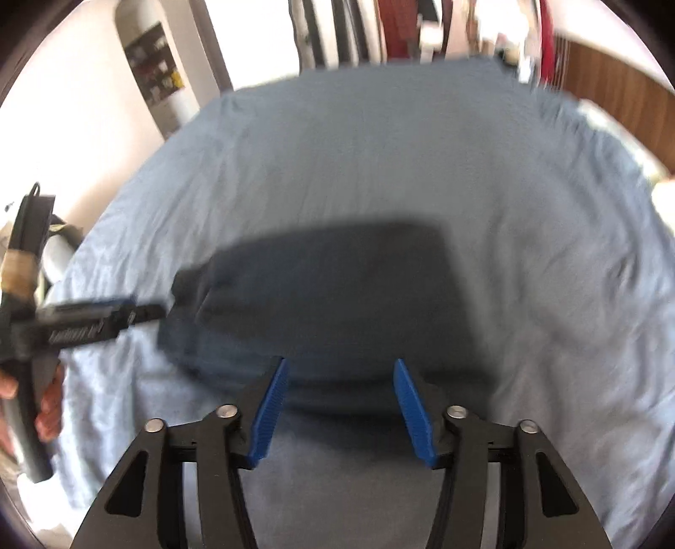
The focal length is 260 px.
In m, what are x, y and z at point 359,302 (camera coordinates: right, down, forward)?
(0.016, 0.011, 0.242)

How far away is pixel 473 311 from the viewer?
22.3cm

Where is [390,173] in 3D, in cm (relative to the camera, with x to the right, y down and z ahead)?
(7.1, -16.8, 34.6)

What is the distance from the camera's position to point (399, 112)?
0.475 meters

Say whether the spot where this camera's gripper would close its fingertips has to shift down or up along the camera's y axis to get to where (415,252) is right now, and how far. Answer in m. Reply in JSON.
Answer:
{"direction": "up", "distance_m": 0.077}

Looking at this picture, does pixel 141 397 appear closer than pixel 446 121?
Yes

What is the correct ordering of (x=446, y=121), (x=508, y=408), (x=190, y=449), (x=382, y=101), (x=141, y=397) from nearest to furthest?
(x=190, y=449), (x=508, y=408), (x=141, y=397), (x=446, y=121), (x=382, y=101)

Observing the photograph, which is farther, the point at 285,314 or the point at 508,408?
the point at 285,314

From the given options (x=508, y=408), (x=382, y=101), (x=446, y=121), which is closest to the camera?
(x=508, y=408)

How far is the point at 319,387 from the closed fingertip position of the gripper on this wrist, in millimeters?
88

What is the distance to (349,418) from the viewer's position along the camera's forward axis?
18.9 centimetres

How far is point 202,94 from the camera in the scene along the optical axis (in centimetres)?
219.4

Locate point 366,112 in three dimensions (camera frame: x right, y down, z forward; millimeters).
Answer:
(57, -402, 492)

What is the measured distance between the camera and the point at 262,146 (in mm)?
468

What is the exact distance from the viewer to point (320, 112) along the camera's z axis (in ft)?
1.728

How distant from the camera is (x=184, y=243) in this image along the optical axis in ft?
1.120

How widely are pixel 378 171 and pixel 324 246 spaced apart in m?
0.158

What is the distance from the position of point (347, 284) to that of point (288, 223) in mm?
123

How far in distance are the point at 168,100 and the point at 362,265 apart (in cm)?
383.9

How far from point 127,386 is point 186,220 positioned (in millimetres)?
280

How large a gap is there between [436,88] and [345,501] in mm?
910

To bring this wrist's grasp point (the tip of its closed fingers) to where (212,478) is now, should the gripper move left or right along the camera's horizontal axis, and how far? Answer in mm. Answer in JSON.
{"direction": "left", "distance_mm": 33}

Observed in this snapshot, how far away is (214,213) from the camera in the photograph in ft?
1.192

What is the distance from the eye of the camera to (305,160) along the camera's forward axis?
15.72 inches

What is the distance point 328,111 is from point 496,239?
502 millimetres

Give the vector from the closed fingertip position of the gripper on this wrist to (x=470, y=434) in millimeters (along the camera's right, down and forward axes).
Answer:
(37, 6, -67)

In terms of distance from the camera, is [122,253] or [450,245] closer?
[450,245]
